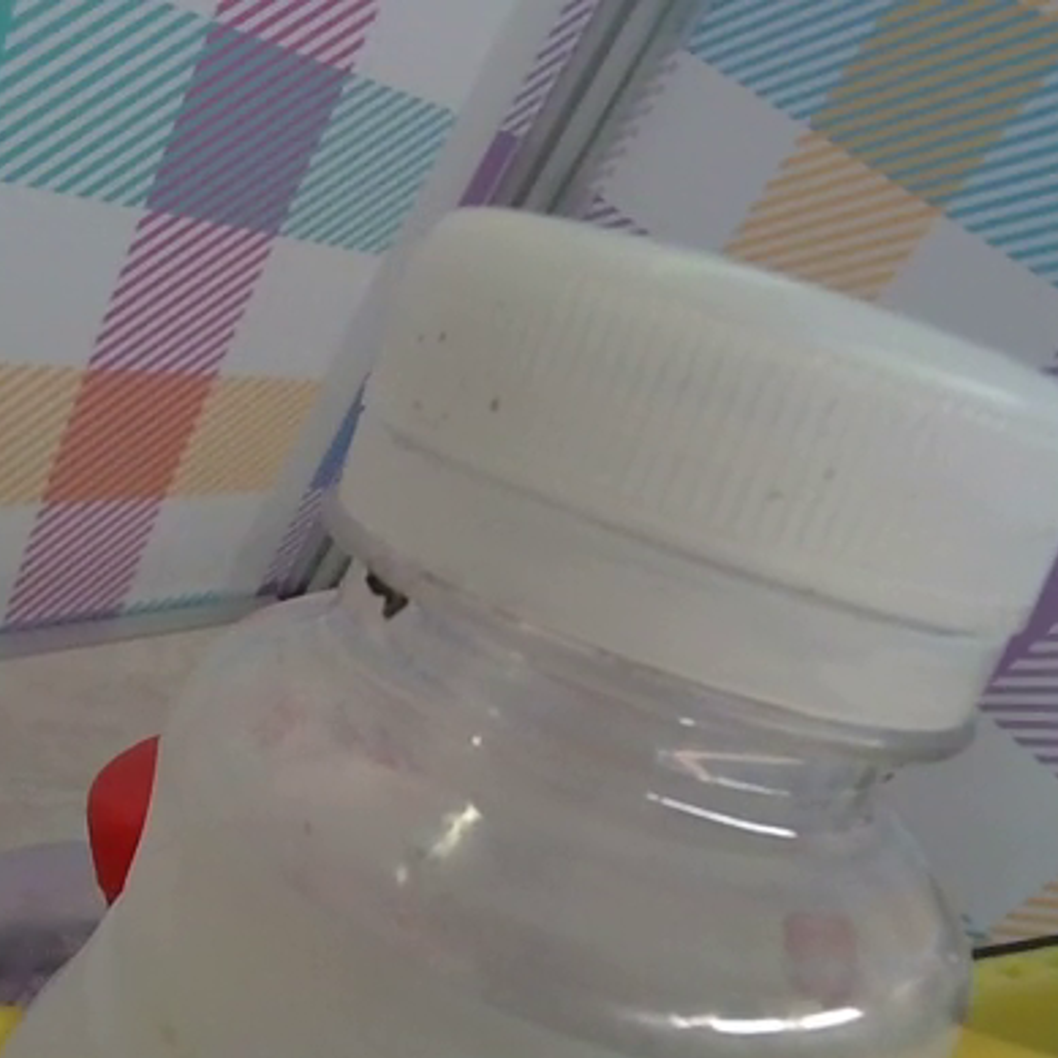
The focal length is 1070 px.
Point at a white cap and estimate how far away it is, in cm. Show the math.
Pixel: (719, 474)
Opposite edges: (647, 665), (778, 279)
Size in the image = √((778 - 647)² + (665 - 279)²) = 408 px
Actual size ≈ 2.5 cm
Distance from the camera = focal length · actual size / size in the image = 1070 · 2.5 / 408 = 6.6 cm
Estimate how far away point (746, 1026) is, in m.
0.06
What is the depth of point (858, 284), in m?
0.56
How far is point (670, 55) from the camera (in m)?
0.60
